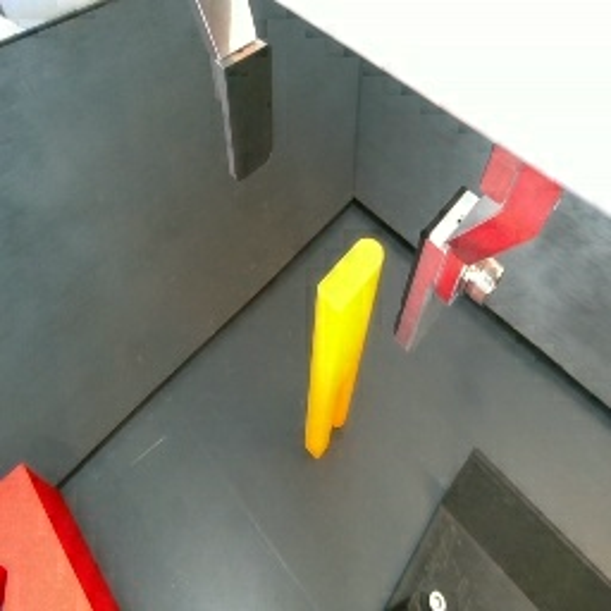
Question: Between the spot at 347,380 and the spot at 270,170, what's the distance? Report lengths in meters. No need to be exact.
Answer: 0.18 m

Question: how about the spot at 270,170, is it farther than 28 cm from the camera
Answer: Yes

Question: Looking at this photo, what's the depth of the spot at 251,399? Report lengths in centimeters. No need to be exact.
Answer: 31 cm

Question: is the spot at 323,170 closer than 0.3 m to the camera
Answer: No

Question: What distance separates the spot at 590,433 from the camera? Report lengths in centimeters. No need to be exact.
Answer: 31 cm

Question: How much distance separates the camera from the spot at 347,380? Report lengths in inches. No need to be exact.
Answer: 10 in

